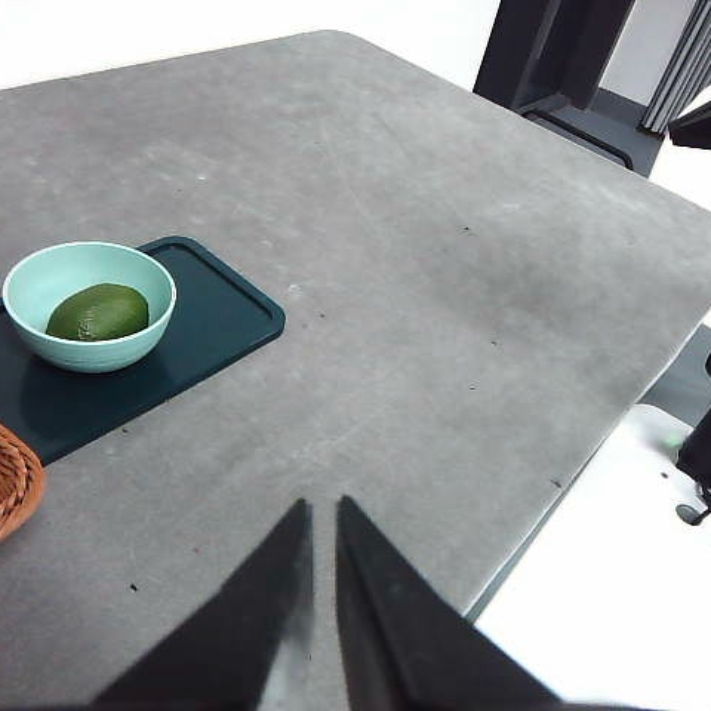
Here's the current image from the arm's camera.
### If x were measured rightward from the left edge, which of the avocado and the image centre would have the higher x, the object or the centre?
the centre

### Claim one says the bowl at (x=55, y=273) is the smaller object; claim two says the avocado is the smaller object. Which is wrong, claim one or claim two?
claim one

